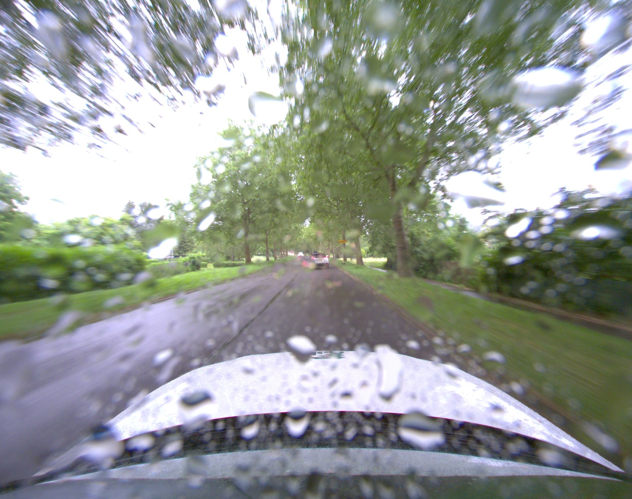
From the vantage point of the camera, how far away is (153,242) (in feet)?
249

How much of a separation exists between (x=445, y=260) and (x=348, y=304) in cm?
1826

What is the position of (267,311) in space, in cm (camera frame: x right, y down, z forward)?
(-130, 163, 700)

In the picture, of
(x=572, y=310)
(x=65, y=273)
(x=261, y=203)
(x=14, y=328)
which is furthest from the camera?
(x=261, y=203)

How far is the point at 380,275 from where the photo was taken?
14398 mm

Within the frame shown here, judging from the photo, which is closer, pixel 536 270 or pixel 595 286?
pixel 595 286

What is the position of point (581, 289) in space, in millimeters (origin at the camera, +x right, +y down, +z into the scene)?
(11009, 1657, 10751)

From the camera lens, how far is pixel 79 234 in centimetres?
2437

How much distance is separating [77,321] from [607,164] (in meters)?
18.7

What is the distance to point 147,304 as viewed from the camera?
8.29 metres

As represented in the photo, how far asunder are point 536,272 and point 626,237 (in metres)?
3.74

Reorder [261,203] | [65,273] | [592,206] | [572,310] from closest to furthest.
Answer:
[572,310], [592,206], [65,273], [261,203]

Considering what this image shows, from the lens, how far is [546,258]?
11209 millimetres

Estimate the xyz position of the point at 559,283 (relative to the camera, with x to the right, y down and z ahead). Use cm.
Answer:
(1103, 150, 1172)

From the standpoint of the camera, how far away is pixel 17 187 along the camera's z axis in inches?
1401

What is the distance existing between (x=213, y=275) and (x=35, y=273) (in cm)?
776

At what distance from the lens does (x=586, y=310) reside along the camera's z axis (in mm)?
10255

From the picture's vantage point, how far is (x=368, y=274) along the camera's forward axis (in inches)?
591

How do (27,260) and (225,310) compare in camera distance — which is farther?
(27,260)

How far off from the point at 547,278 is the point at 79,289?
24.1 m

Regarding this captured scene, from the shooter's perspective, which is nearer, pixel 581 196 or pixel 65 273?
pixel 581 196

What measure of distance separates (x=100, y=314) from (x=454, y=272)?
2178cm

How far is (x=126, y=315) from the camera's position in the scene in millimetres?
6843
